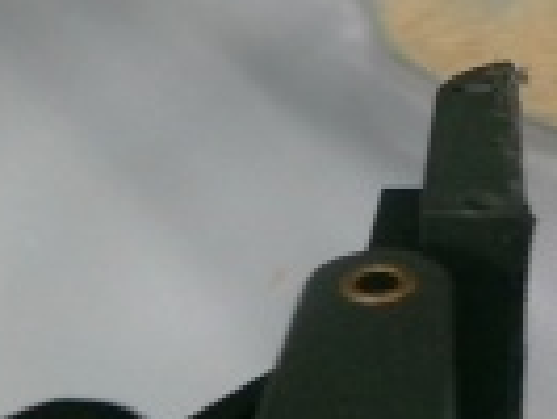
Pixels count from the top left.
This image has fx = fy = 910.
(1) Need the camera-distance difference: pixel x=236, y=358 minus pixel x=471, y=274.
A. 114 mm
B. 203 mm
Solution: A. 114 mm
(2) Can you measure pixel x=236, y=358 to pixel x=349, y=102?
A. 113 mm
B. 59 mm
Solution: B. 59 mm
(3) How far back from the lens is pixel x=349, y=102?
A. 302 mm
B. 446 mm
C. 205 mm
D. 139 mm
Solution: C. 205 mm
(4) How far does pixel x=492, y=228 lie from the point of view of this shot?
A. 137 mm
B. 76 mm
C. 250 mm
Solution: B. 76 mm
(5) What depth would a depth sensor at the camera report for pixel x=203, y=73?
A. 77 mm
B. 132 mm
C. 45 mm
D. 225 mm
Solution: D. 225 mm
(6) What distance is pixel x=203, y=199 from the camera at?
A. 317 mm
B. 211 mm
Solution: B. 211 mm
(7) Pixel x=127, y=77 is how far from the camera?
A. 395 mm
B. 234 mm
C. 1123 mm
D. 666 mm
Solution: B. 234 mm
